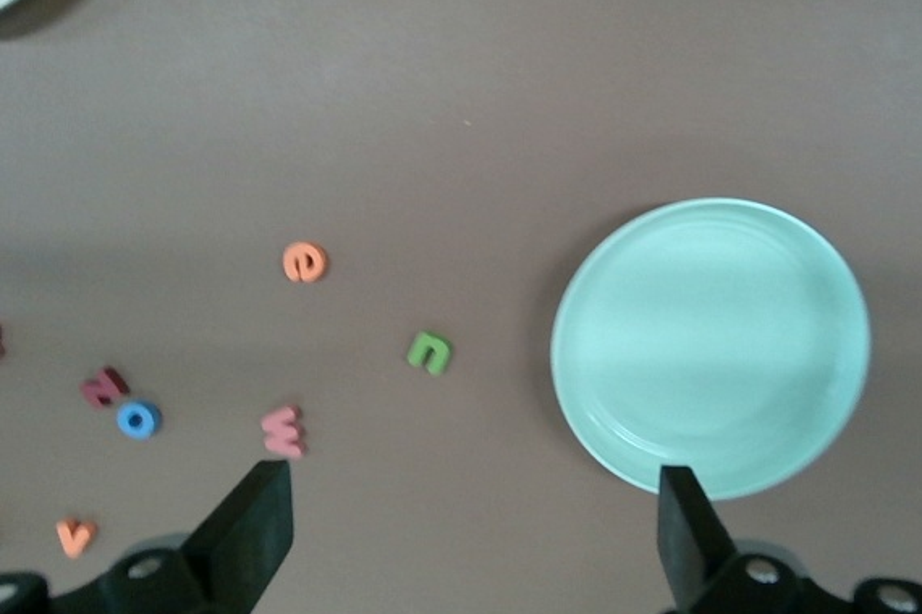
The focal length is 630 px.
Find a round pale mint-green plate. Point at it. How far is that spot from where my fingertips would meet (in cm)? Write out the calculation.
Where the fingertips would meet: pixel (480, 479), depth ≈ 16.4 cm
Round pale mint-green plate: pixel (709, 349), depth ≈ 41.0 cm
Ahead = object depth - fingertip depth = 41.0 - 16.4 = 24.6 cm
Right of the fingertips ≈ 13.4 cm
Down from the fingertips ≈ 0.5 cm
Distance = √(ahead² + right² + down²) = √(24.6² + 13.4² + 0.5²) = 28.0 cm
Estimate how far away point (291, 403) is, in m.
0.43
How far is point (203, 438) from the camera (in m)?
0.43
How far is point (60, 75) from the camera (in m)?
0.39
